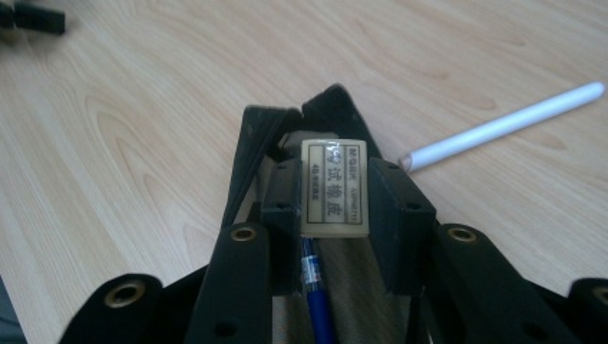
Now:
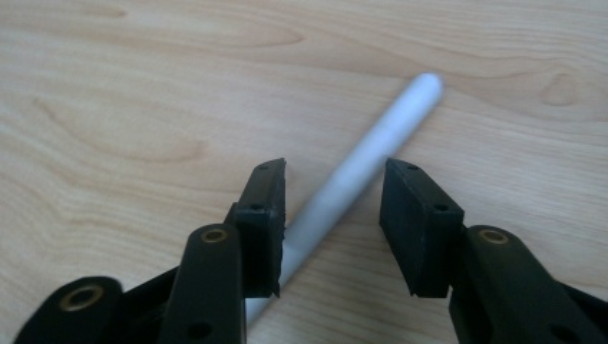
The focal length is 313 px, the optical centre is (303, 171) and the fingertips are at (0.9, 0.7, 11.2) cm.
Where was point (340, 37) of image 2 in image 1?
[547, 52]
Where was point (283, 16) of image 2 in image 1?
[516, 29]
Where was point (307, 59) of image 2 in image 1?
[523, 55]
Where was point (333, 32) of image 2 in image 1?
[544, 47]
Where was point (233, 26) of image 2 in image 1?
[484, 23]
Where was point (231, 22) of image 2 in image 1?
[484, 21]
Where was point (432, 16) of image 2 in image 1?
out of view
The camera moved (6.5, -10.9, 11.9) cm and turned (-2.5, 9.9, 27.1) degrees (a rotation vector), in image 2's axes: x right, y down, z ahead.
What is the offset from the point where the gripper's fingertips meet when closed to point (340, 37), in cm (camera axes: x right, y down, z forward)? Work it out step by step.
Match in image 1: (547, 52)
Lens distortion: small
Without the rotation = (547, 52) rotated by (2.5, -9.9, -27.1) degrees = (401, -32)
Disparity in y = -32 − 37 = -69 px
Pixels from centre = -32 − 171 = -203 px
Depth = (focal length × move down − pixels from centre × move ahead) / disparity = (313 × (-10.9) − (-203) × 11.9) / (-69) = (-3411.7 − (-2415.7)) / (-69) = -996 / (-69) = 14.4 cm
Right of the camera = (x − centre x) × depth / focal length = (340 − 303) × 14.4 / 313 = 1.7 cm
Down from the camera = (y − centre y) × depth / focal length = (37 − 171) × 14.4 / 313 = -6.2 cm
From the fingertips = (right, down, depth) − fingertips = (1.7, -6.2, 14.4) − (0.9, 0.7, 11.2) = (0.8, -6.9, 3.2) cm
Between the fingers? no
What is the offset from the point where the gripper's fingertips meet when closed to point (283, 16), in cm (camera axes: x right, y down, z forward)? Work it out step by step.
Match in image 1: (516, 29)
Lens distortion: small
Without the rotation = (516, 29) rotated by (2.5, -9.9, -27.1) degrees = (367, -42)
Disparity in x = 367 − 283 = 84 px
Pixels from centre = 367 − 303 = 64 px
Depth = (focal length × move right − pixels from centre × move ahead) / disparity = (313 × 6.5 − 64 × 11.9) / 84 = (2034.5 − 761.6) / 84 = 1272.9 / 84 = 15.2 cm
Right of the camera = (x − centre x) × depth / focal length = (283 − 303) × 15.2 / 313 = -1.0 cm
Down from the camera = (y − centre y) × depth / focal length = (16 − 171) × 15.2 / 313 = -7.5 cm
From the fingertips = (right, down, depth) − fingertips = (-1.0, -7.5, 15.2) − (0.9, 0.7, 11.2) = (-1.9, -8.2, 4.0) cm
Between the fingers? no
